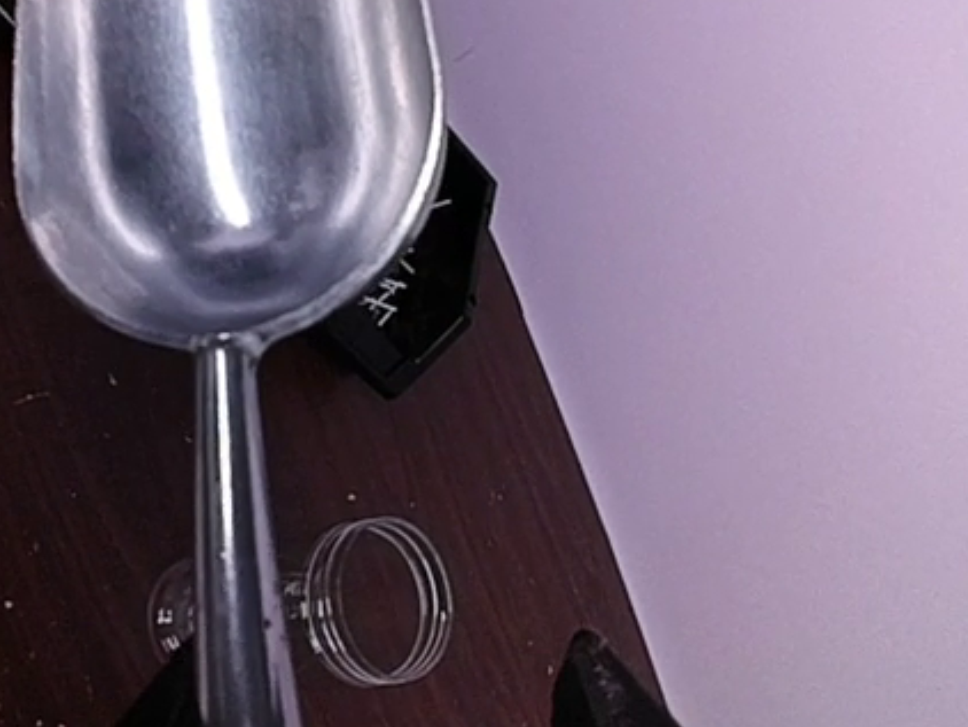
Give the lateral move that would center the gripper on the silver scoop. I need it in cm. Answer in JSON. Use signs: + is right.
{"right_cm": -2.5}
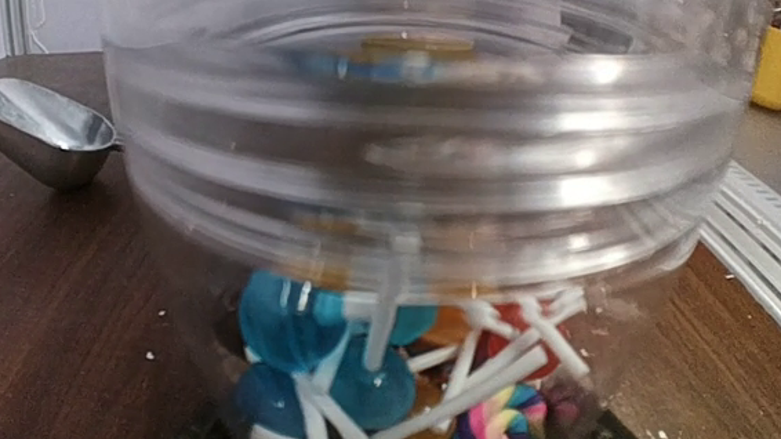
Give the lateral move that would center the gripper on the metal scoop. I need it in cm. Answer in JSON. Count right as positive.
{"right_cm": -17.0}
